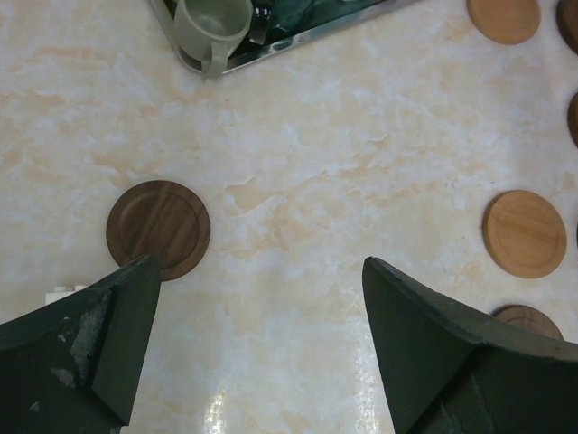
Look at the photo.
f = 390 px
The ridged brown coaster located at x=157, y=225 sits 0.214 m from the gripper's fingertips.
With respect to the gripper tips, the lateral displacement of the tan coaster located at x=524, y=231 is 0.268 m right.
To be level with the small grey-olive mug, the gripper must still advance 0.241 m.
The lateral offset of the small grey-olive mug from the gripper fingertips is 0.036 m left.
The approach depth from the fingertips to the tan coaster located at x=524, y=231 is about 0.160 m.
